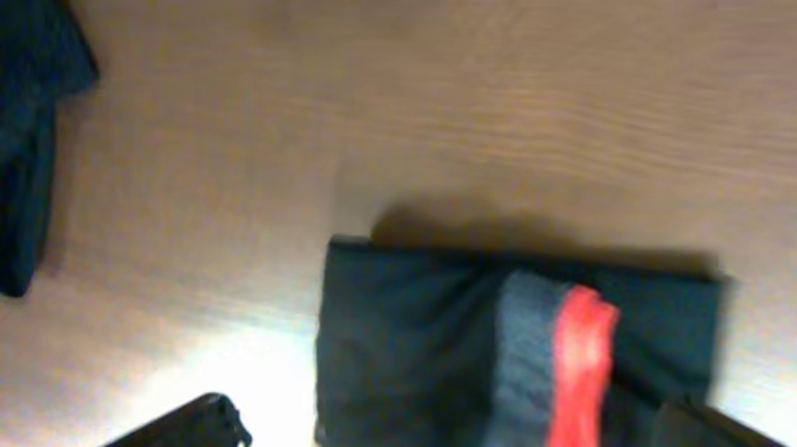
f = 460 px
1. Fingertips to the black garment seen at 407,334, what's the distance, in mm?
Approximately 182 millimeters.
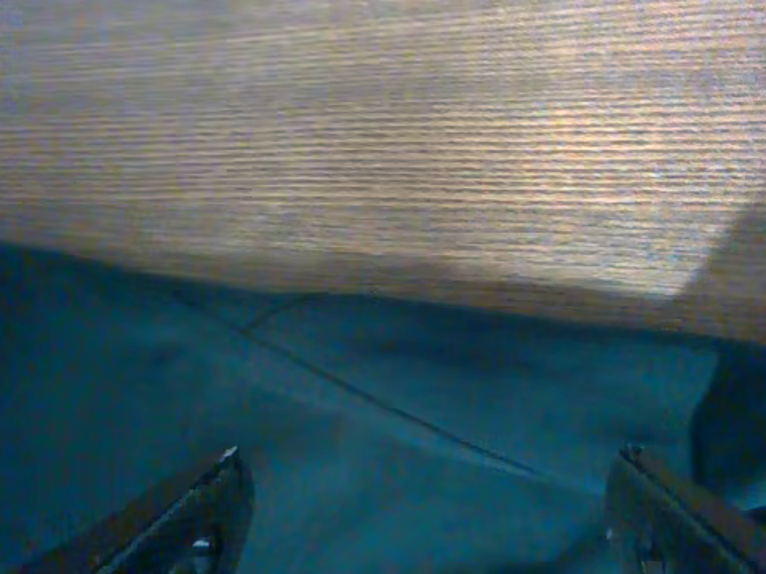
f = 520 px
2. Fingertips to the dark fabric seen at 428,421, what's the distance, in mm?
Approximately 69 millimeters.
